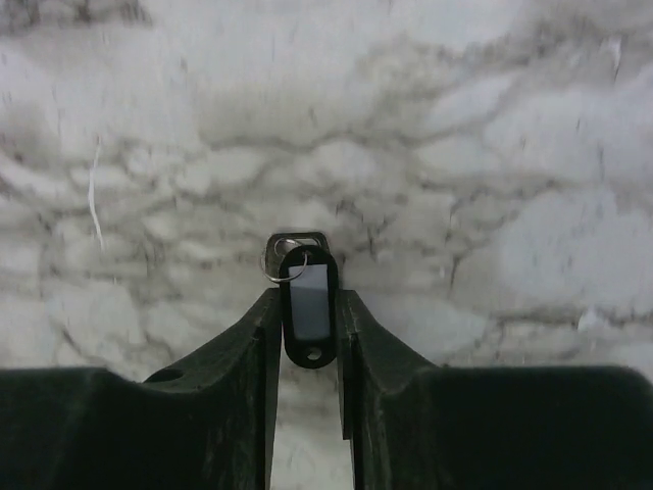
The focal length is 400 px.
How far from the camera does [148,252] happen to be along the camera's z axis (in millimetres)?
161

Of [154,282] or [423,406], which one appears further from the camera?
[154,282]

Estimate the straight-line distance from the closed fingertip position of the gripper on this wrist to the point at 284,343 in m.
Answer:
0.03

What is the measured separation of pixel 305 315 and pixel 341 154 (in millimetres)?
60

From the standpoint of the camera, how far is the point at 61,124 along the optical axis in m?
0.15

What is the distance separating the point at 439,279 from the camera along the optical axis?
0.15 m

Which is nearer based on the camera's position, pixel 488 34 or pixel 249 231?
pixel 488 34

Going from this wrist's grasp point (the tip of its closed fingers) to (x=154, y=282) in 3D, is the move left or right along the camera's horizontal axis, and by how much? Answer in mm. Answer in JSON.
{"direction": "left", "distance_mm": 64}

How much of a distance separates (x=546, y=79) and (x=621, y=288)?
0.08m

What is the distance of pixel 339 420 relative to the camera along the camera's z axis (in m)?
0.17

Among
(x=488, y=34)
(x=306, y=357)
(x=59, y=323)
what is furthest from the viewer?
(x=59, y=323)

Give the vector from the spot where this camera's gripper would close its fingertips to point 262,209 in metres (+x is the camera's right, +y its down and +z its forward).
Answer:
(-0.018, -0.032, 0.001)

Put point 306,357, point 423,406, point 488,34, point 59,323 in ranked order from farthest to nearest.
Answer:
point 59,323
point 306,357
point 488,34
point 423,406

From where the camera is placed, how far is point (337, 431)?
0.17 m

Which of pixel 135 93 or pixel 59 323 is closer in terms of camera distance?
pixel 135 93

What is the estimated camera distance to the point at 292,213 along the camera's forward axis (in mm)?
149

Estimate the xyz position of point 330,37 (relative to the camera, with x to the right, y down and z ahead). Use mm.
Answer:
(1, -70, 133)

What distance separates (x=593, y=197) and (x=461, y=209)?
44mm

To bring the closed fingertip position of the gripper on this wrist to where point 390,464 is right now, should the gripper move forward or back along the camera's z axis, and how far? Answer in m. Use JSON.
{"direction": "back", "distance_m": 0.091}

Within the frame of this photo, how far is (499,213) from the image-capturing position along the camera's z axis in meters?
0.14

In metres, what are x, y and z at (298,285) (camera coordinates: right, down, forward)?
(-0.011, 0.014, 0.146)

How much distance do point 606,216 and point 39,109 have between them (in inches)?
8.30

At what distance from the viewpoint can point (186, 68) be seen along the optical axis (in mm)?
141

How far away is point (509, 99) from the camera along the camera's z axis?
0.429 feet

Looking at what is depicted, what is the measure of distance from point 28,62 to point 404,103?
0.459 ft

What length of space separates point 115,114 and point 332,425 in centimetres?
15.0

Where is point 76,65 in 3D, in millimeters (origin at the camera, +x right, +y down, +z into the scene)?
(-93, -67, 146)
